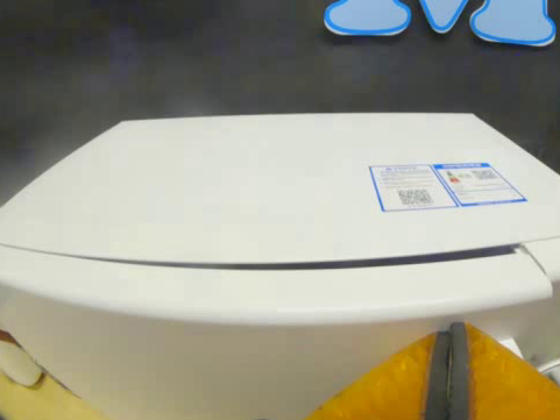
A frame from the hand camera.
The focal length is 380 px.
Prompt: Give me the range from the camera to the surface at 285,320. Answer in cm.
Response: 14.4 cm.

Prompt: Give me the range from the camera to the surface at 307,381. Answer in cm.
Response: 16.7 cm.

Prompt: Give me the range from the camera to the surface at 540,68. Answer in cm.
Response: 43.0 cm.

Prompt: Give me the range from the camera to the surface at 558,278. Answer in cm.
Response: 13.2 cm.

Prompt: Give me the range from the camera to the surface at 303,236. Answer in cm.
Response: 18.7 cm.

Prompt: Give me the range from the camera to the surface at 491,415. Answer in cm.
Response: 7.4 cm.

